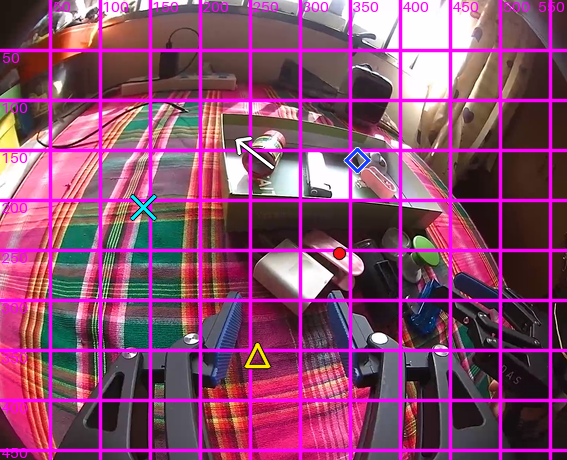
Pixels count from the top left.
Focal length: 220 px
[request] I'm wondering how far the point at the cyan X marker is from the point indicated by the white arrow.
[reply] The point at the cyan X marker lies at a distance from the point indicated by the white arrow of about 13.9 centimeters.
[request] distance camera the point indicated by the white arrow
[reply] The point indicated by the white arrow sits 23.6 centimeters from the camera.
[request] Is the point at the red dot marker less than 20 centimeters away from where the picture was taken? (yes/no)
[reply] yes
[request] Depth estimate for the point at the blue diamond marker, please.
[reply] In camera coordinates, the point at the blue diamond marker has a depth of 28.2 centimeters.
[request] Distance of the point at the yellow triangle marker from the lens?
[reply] The distance from the camera to the point at the yellow triangle marker is 11.1 centimeters.
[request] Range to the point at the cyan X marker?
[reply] From the lens, the point at the cyan X marker is about 14.9 centimeters away.
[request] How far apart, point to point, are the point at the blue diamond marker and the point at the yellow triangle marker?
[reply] The actual distance between the point at the blue diamond marker and the point at the yellow triangle marker is close to 27.4 centimeters.
